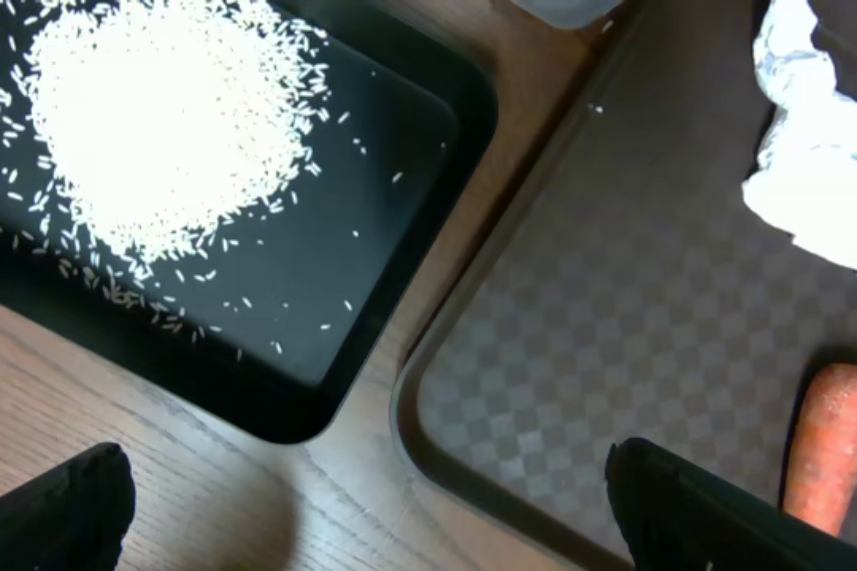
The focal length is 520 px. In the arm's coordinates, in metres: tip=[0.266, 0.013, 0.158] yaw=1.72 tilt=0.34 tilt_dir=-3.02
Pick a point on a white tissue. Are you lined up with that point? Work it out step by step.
White tissue: pixel (808, 189)
Where the gripper would land: (361, 315)
Offset right in the image ≈ 0.212 m
Offset up in the image ≈ 0.065 m
Image right, in the arm's axes = (cos(yaw), sin(yaw)) = (cos(1.72), sin(1.72)) = (-0.149, 0.989)
Image up, in the arm's axes = (-sin(yaw), cos(yaw)) = (-0.989, -0.149)
Move = offset right * image right + offset up * image up = 0.212 * (-0.149, 0.989) + 0.065 * (-0.989, -0.149) = (-0.096, 0.200) m
Target = tip + move = (0.266, 0.013) + (-0.096, 0.200) = (0.170, 0.213) m
Length of the move = sqrt((-0.096)^2 + 0.200^2) = 0.222 m
Lined up (within 0.02 m)? 0.222 >= 0.02, so no
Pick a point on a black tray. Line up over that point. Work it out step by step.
Black tray: pixel (416, 95)
Where the gripper would land: (361, 315)
Offset right in the image ≈ 0.025 m
Offset up in the image ≈ 0.107 m
Image right, in the arm's axes = (cos(yaw), sin(yaw)) = (cos(1.72), sin(1.72)) = (-0.149, 0.989)
Image up, in the arm's axes = (-sin(yaw), cos(yaw)) = (-0.989, -0.149)
Move = offset right * image right + offset up * image up = 0.025 * (-0.149, 0.989) + 0.107 * (-0.989, -0.149) = (-0.110, 0.009) m
Target = tip + move = (0.266, 0.013) + (-0.110, 0.009) = (0.156, 0.022) m
Length of the move = sqrt((-0.110)^2 + 0.009^2) = 0.110 m
Lined up already (within 0.02 m)? 0.110 >= 0.02, so no
